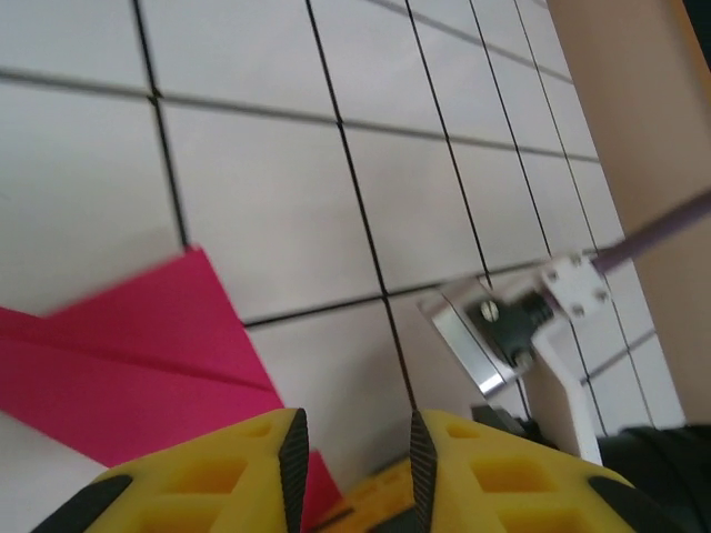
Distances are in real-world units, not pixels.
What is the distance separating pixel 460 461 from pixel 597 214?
18.40 inches

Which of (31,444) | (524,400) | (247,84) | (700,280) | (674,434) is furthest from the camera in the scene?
(700,280)

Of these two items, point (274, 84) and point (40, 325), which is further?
point (274, 84)

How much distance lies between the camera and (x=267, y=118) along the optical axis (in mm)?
214

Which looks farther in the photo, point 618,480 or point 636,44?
point 636,44

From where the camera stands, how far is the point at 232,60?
0.21 metres

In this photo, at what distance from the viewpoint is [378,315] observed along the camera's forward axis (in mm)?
227

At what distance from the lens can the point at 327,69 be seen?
9.88 inches

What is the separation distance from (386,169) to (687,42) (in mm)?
464

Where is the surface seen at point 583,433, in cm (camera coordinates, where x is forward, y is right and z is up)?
(14.0, 7.4, -5.3)

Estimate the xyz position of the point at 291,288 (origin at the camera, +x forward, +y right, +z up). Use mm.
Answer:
(199, -28, -9)

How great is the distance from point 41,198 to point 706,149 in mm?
615

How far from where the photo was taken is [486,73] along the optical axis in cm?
37.7

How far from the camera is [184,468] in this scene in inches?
2.67

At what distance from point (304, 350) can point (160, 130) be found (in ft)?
0.36

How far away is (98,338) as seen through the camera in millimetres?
145

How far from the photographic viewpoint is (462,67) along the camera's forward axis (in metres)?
0.35

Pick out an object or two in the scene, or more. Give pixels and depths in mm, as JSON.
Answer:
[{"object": "pink paper", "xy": [144, 344], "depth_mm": 154}]
